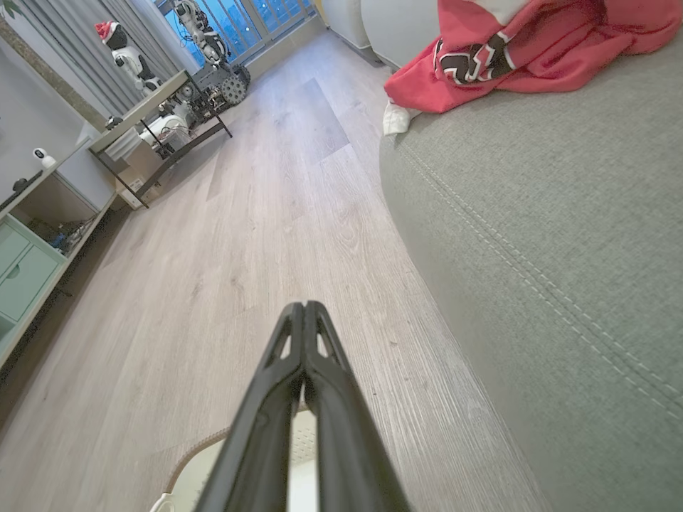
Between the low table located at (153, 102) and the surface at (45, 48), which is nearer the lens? the low table located at (153, 102)
